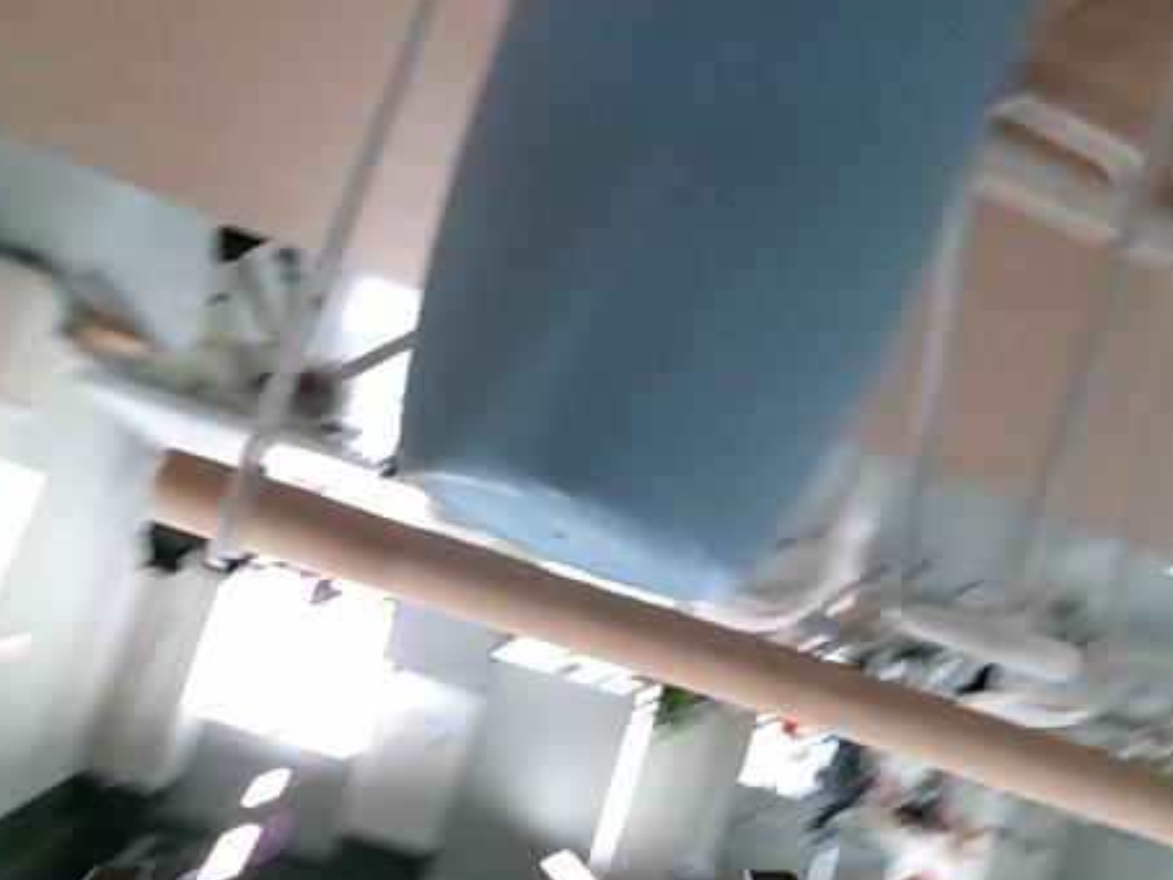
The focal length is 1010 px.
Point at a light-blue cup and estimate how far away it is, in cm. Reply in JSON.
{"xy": [715, 216], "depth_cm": 12.3}
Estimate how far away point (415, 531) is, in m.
0.180
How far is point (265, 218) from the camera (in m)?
0.524
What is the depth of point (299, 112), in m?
0.393
